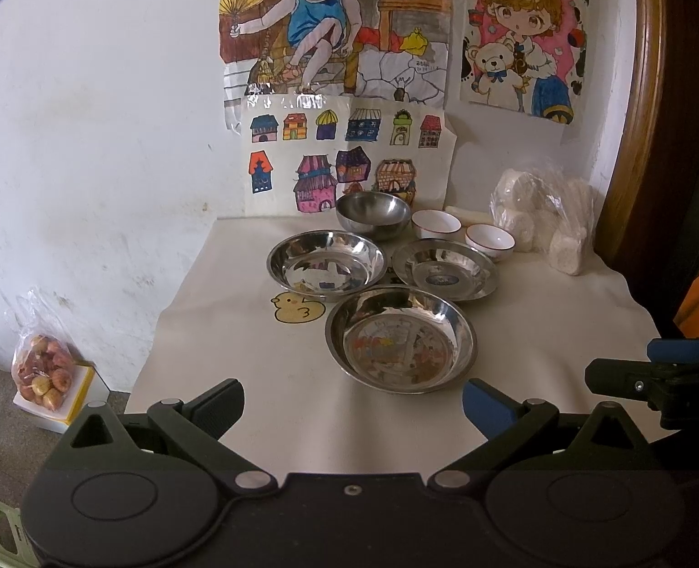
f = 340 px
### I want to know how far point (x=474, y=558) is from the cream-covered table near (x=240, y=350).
37.4 centimetres.

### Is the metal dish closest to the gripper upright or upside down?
Upright

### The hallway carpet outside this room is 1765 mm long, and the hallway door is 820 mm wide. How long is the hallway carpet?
The hallway carpet is 1765 mm long.

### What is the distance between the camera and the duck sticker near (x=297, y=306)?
44.1 centimetres.

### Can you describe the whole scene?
A table with a cream cover stands against a white wall and holds several metal dishes, two small white bowls and clear plastic bags with pale contents. Colourful drawings of people and little houses hang behind it, and a yellow duck picture is on the cover. A bag of reddish round items sits on a box to the left, and black gripper parts fill the bottom of the view.

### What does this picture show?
It shows shiny metal dishes and small white bowls on a cream-covered table against a wall with colourful drawings, with black gripper parts in the foreground.

